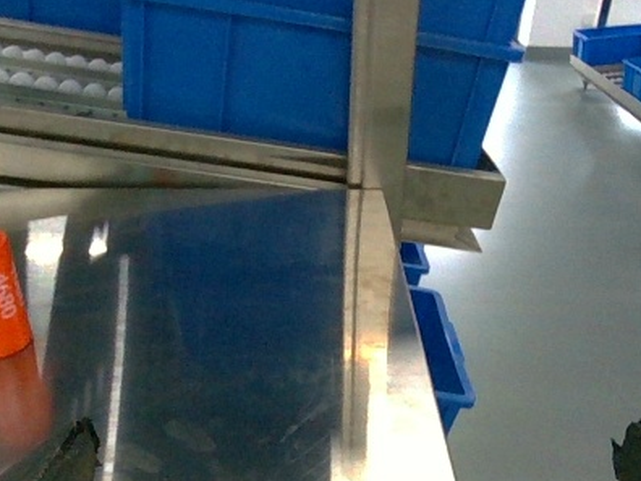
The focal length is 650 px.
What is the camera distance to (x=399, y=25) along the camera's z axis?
677mm

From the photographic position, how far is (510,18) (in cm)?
75.5

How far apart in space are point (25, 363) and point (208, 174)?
1.208ft

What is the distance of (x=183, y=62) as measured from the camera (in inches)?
31.35

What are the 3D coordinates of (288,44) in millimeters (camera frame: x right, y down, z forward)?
(-38, -229, 780)

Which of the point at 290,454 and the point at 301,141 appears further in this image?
the point at 301,141

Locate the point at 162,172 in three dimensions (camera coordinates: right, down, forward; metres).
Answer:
(-0.187, -0.080, 0.769)

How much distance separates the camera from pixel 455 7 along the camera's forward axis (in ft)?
2.48

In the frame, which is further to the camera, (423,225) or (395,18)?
(423,225)

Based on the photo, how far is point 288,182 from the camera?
781 mm

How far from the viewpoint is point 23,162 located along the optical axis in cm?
76.2

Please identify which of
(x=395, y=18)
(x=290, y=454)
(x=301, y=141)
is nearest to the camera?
(x=290, y=454)

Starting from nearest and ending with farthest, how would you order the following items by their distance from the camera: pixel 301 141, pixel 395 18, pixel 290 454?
pixel 290 454
pixel 395 18
pixel 301 141

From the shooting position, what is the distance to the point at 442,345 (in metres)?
1.20

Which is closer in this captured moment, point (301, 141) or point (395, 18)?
point (395, 18)

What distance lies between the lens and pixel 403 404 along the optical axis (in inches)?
16.66

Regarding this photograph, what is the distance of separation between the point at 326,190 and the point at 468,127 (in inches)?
7.86

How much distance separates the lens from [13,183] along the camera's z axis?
78.2 centimetres

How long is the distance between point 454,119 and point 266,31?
248mm

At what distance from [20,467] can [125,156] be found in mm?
731

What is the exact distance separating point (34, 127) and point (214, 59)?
231 millimetres

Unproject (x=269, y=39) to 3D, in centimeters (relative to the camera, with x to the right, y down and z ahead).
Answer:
(-6.1, -23.4, 77.8)

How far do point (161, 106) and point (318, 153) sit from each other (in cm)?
20.8
